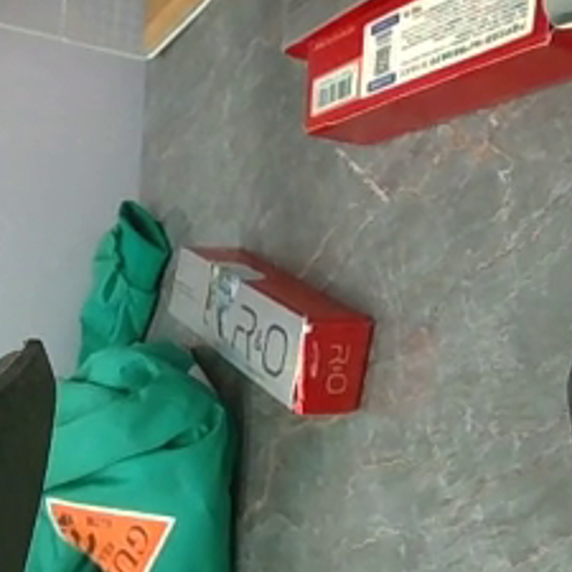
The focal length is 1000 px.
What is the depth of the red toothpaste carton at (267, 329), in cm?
54.8
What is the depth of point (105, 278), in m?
0.805
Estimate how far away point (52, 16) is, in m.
0.913
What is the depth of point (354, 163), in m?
0.545
